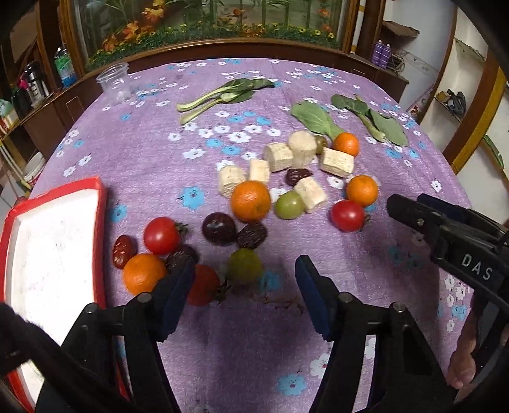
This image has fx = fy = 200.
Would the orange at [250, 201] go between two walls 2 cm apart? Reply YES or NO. NO
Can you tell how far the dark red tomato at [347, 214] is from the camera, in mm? The camera is 159 mm from the dark red tomato at [347, 214].
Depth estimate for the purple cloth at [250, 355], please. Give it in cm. Roughly 11.5 cm.
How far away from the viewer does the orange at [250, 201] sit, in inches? Depth: 6.1 in.
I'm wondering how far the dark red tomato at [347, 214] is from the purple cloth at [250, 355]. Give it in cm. They're about 14.2 cm apart.
